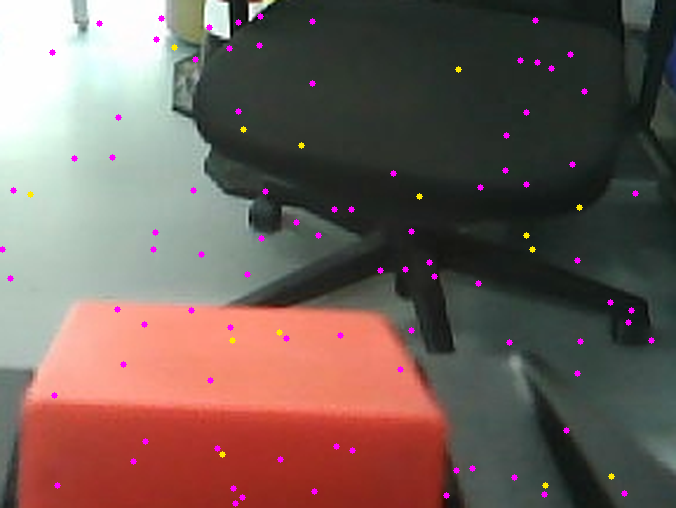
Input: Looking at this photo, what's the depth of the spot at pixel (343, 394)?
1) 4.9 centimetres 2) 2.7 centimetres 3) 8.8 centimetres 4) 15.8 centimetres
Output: 3) 8.8 centimetres
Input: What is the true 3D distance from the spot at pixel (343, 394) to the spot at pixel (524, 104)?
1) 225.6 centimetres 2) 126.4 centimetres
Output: 2) 126.4 centimetres
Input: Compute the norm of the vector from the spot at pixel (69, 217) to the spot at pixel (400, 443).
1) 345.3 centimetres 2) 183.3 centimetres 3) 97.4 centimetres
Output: 2) 183.3 centimetres
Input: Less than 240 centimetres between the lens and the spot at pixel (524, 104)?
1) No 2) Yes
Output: 2) Yes
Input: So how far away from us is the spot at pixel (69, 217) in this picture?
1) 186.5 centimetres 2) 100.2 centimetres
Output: 1) 186.5 centimetres
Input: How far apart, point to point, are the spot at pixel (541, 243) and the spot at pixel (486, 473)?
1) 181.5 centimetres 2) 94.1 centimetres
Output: 1) 181.5 centimetres
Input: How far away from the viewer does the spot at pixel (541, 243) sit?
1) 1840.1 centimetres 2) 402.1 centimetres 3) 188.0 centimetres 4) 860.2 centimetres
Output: 3) 188.0 centimetres
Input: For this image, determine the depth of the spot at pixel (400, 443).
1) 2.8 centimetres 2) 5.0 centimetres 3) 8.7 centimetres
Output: 3) 8.7 centimetres
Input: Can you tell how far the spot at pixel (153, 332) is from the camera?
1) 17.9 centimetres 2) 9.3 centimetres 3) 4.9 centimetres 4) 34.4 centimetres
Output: 2) 9.3 centimetres
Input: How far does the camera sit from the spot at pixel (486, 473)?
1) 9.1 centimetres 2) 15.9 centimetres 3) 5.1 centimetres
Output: 1) 9.1 centimetres
